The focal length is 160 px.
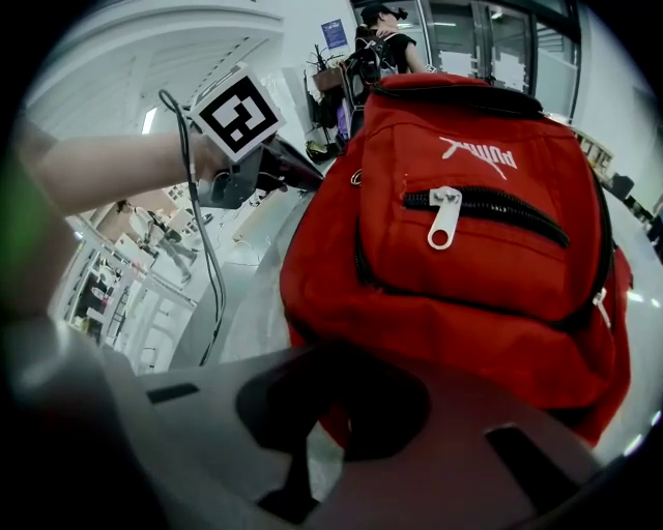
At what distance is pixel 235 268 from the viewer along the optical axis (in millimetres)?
1465

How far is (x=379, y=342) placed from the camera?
0.09 m

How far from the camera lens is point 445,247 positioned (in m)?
0.08

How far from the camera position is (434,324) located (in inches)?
2.76

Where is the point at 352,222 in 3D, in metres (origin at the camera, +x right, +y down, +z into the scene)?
(0.015, -0.042, 0.149)

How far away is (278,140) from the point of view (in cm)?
16.5

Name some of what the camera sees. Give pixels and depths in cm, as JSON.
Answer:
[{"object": "red fabric", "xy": [466, 258], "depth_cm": 7.1}]

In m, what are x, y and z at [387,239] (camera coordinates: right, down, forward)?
(0.032, -0.016, 0.097)

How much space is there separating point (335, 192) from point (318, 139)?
9.384 ft

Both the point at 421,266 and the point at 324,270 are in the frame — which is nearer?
the point at 421,266

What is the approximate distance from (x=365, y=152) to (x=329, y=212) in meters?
0.08

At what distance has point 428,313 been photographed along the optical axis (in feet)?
0.24

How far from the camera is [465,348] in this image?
61 mm

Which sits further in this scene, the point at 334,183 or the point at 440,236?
the point at 334,183

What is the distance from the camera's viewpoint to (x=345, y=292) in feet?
0.34

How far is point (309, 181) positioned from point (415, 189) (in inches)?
6.19

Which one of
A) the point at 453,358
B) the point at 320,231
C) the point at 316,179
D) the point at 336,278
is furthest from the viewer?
the point at 316,179

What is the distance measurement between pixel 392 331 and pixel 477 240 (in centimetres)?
6.9
